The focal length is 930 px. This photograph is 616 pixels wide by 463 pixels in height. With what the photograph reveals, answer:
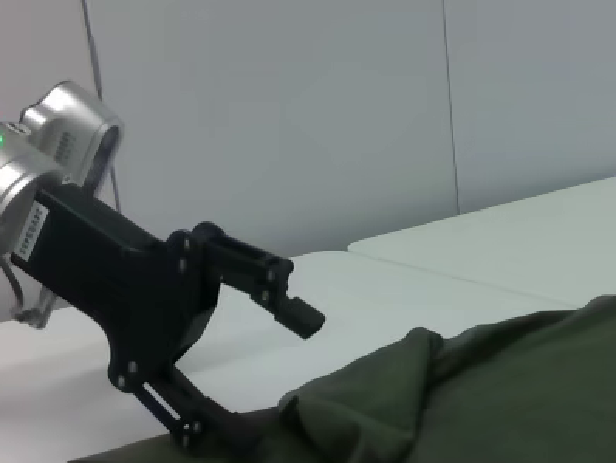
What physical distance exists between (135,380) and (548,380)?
0.225 metres

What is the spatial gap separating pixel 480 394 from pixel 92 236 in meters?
0.223

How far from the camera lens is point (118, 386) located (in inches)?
19.55

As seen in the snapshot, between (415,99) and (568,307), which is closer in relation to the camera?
(568,307)

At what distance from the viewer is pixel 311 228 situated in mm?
1000

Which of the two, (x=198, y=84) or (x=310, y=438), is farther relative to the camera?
(x=198, y=84)

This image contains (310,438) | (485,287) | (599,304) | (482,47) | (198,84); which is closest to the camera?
(310,438)

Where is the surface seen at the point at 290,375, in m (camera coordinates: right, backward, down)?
(-0.011, -0.604, 0.093)

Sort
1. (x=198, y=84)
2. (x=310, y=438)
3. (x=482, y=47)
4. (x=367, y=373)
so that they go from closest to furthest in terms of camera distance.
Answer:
(x=310, y=438) < (x=367, y=373) < (x=198, y=84) < (x=482, y=47)

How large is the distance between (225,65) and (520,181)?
399 millimetres

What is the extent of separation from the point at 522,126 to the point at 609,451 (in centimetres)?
72.3

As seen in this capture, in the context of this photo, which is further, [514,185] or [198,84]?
[514,185]

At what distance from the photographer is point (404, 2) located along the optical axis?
1.008 m

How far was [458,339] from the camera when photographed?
1.934 feet

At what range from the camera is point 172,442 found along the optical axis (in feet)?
1.626

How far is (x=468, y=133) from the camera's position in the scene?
1.072m

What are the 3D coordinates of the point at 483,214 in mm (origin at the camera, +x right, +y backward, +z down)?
(196, -1035, -19)

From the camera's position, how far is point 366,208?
1.026 m

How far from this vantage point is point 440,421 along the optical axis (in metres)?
0.482

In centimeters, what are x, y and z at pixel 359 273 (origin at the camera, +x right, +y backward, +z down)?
(4.7, -84.3, 3.8)

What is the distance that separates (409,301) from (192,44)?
35.0 centimetres

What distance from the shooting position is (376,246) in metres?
0.943

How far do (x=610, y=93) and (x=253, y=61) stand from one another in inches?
18.95
